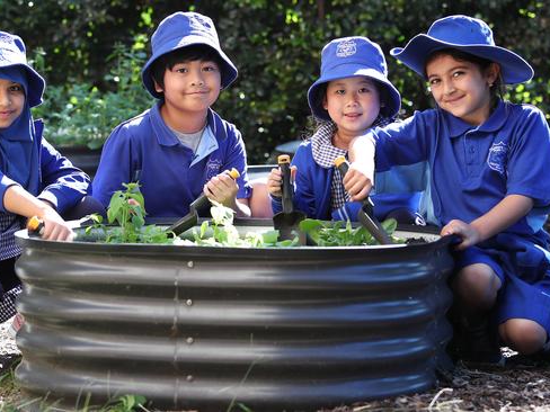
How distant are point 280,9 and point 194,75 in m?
3.73

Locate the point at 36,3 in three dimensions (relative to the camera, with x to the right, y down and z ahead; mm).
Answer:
(-1706, -1448, 8142)

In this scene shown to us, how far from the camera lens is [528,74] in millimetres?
3876

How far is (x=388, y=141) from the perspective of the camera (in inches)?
153

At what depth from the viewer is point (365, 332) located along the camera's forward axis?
2.94m

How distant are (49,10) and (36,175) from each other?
4375mm

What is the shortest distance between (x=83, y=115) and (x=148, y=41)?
1501 millimetres

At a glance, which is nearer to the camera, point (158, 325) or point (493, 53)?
point (158, 325)

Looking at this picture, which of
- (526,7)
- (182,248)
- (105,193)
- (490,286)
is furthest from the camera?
(526,7)

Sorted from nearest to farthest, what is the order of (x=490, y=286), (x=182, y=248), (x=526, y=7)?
1. (x=182, y=248)
2. (x=490, y=286)
3. (x=526, y=7)

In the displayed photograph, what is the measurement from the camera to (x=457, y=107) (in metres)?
3.83

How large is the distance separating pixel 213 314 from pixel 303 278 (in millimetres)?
244

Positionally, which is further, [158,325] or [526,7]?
[526,7]

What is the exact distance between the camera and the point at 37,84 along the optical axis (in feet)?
13.9

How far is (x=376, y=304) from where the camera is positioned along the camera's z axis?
9.72 feet

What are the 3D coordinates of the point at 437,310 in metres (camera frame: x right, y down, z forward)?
(0.45, 0.29, 3.17)

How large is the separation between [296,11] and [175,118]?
3.49m

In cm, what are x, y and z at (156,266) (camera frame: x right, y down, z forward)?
(-30, 15, 287)

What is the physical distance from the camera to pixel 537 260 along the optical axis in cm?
372

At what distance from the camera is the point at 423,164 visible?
13.2ft

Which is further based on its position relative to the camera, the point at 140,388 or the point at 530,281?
the point at 530,281

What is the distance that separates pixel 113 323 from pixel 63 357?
0.19 m

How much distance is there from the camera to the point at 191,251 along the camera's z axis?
9.31 feet
